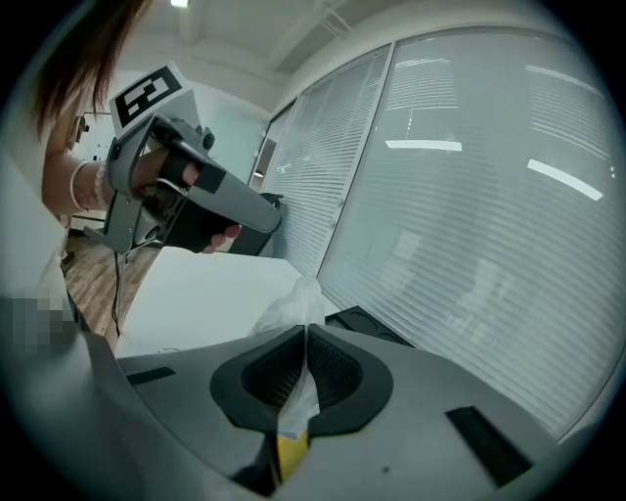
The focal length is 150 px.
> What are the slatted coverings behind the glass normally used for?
Blocking light and giving privacy
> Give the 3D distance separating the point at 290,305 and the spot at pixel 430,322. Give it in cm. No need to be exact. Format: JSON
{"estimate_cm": 40}
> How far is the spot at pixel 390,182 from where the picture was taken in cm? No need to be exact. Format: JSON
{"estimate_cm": 44}
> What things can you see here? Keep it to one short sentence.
A gripper with black pads, a second hand-held gripper with a black-and-white marker, a white table, a person's arm and window blinds.
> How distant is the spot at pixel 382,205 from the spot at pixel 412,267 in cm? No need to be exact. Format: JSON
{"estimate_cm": 22}
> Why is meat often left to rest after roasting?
Resting lets the juices settle back into the meat so that fewer run out when it is cut.
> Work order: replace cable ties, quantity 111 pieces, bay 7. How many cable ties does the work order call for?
111 pieces
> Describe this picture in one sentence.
A fisheye view from a gripper shows its closed black jaws holding something pale and thin, while a person beside a white table holds another grey device in a room with glass panels and blinds.
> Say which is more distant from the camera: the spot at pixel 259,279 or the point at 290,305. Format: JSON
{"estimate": "spot at pixel 259,279"}
